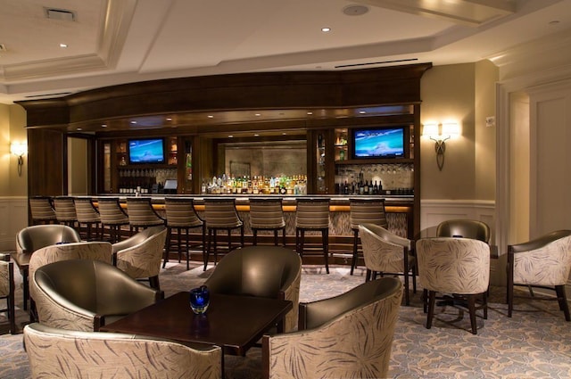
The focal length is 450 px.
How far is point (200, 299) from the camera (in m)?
2.463
